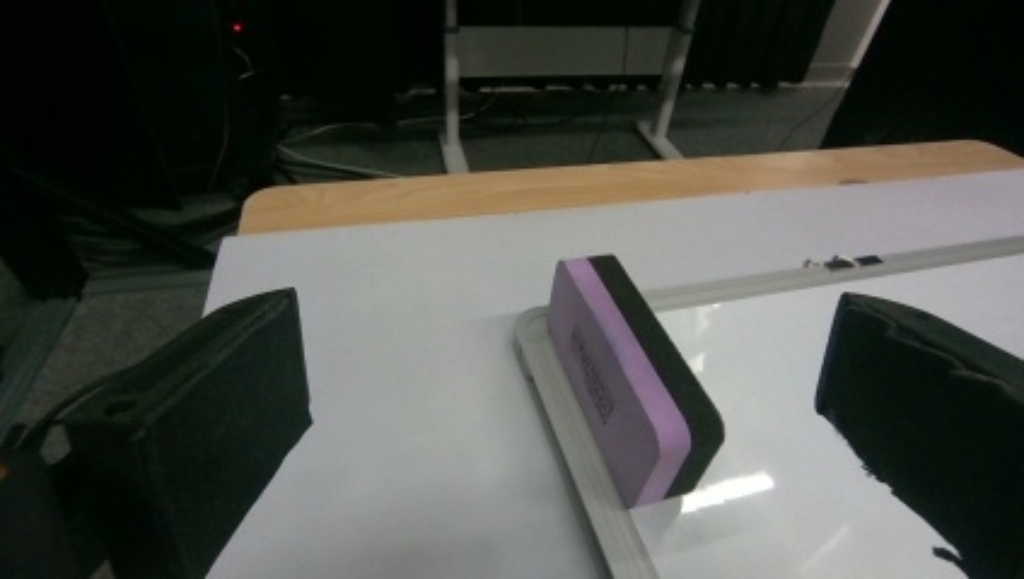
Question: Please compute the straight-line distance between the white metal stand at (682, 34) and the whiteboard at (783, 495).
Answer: In the real scene, the white metal stand at (682, 34) and the whiteboard at (783, 495) are separated by 1.755 m, point to point.

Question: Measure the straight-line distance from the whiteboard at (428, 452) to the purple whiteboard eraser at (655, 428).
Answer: The segment joining the whiteboard at (428, 452) and the purple whiteboard eraser at (655, 428) has a length of 0.105 m.

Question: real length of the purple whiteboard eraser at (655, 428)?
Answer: The estimated length of the purple whiteboard eraser at (655, 428) is 0.110 m.

